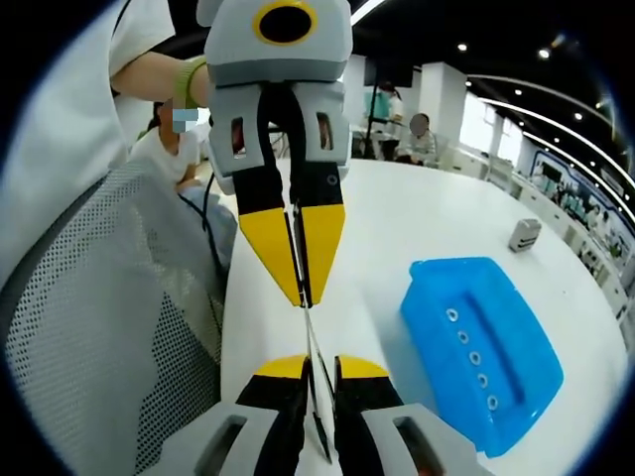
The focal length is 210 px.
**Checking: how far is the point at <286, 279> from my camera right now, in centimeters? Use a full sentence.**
Measured from the camera, the point at <286, 279> is 9.0 cm away.

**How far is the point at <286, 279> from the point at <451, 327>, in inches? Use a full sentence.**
Measured point to point, the point at <286, 279> and the point at <451, 327> are 4.4 in apart.

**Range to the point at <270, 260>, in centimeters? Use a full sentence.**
From where the picture was taken, the point at <270, 260> is about 8.8 cm away.

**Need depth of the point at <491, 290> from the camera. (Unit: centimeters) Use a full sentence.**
Looking through the camera, the point at <491, 290> is about 16.8 cm away.

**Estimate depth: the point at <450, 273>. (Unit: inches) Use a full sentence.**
Looking through the camera, the point at <450, 273> is about 6.9 in away.

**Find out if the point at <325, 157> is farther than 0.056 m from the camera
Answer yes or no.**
yes

